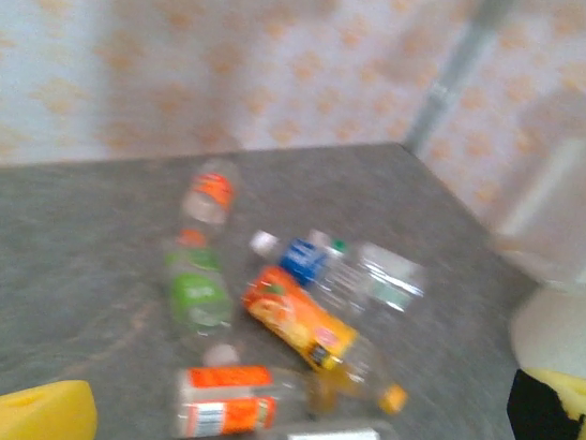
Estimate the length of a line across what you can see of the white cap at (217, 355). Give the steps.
Physical size: about 3.3 cm
Endpoints: (204, 355), (237, 355)
Size in pixels = 237 - 204 = 33 px
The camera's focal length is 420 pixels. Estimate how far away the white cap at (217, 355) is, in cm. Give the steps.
Distance = focal length * physical size / size in pixels = 420 * 3.3 / 33 = 42.0 cm
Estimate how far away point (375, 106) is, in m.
0.83
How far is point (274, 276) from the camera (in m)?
0.48
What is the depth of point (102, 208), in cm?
54.8
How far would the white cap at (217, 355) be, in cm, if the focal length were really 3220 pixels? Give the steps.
Distance = focal length * physical size / size in pixels = 3220 * 3.3 / 33 = 322.0 cm
